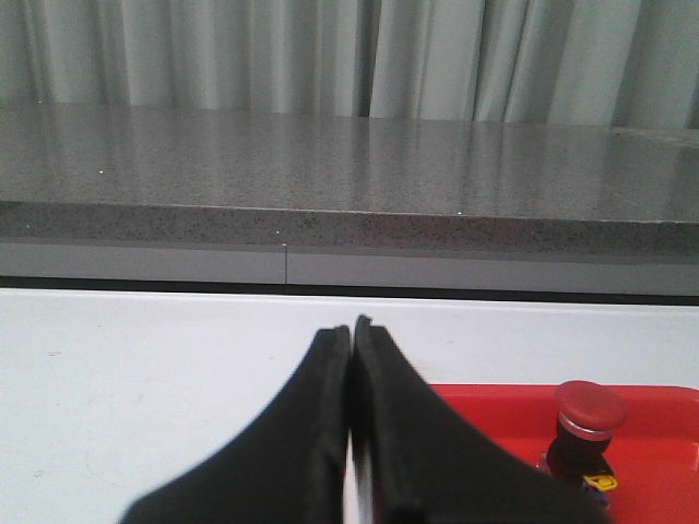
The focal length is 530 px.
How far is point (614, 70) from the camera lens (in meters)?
1.046

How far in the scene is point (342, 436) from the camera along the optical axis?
83 mm

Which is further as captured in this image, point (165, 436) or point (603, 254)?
point (603, 254)

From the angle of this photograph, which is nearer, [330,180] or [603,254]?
[603,254]

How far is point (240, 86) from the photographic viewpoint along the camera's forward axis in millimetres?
1071

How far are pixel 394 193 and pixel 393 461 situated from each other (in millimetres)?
543

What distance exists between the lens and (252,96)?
1.070 metres

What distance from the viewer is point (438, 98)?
105.9 cm

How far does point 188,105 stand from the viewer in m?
1.089

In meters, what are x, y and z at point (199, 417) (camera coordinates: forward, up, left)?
(0.396, -0.132, 0.111)

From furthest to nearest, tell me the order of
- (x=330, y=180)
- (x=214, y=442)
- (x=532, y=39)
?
(x=532, y=39) > (x=330, y=180) > (x=214, y=442)

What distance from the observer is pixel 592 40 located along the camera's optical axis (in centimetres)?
103.9

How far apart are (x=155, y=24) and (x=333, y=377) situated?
1.090 meters

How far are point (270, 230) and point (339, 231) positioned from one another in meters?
0.070

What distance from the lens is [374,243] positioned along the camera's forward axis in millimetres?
555

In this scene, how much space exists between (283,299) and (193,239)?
4.37 inches

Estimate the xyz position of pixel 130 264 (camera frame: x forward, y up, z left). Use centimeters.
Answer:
(56.8, -2.8, 23.2)

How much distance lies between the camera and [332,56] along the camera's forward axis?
1.032 meters

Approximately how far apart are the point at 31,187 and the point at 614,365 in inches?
23.70

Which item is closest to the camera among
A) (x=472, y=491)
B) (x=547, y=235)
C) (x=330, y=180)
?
(x=472, y=491)

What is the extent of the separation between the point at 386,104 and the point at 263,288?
0.594 meters

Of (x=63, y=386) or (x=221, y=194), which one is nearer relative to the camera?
(x=63, y=386)

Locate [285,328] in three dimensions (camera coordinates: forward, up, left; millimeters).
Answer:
(516, -87, 62)
